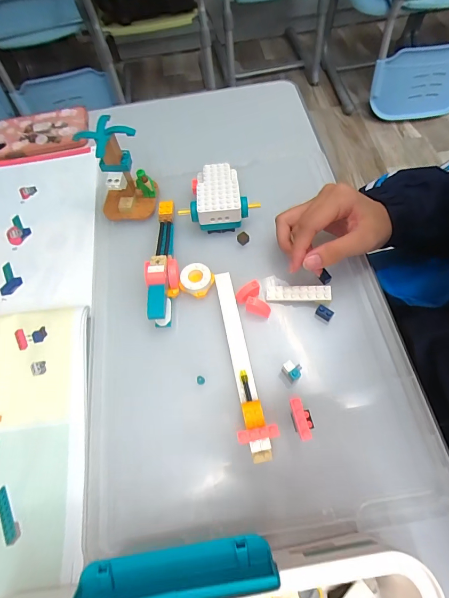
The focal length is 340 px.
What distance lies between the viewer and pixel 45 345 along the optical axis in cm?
33.2

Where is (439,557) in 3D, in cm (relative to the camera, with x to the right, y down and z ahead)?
(16.0, 19.3, 25.5)

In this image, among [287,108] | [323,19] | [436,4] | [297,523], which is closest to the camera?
[297,523]

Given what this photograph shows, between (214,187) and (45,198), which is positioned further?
(45,198)

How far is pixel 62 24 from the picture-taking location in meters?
1.253

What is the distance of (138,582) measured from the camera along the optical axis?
0.215 metres

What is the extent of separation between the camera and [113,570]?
0.709 feet

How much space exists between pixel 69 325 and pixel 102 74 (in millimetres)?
1353

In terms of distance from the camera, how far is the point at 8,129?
0.497m

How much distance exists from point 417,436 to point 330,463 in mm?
78

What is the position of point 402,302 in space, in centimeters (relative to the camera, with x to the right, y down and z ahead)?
(18.7, 0.4, 35.8)

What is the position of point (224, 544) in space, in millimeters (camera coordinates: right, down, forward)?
(0, 158, 219)

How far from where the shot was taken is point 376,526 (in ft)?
0.862

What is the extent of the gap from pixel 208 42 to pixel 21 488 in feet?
4.792

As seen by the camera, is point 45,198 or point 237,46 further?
point 237,46

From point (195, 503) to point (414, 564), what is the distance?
0.519ft

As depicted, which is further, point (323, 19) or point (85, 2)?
point (323, 19)

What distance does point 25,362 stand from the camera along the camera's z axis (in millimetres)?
329

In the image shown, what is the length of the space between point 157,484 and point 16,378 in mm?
167

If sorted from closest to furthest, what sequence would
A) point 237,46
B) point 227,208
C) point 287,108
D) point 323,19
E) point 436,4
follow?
point 227,208, point 287,108, point 436,4, point 323,19, point 237,46

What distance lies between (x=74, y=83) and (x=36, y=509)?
151.8 centimetres

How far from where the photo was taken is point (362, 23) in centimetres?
158.2

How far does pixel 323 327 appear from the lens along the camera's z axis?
34.1 cm
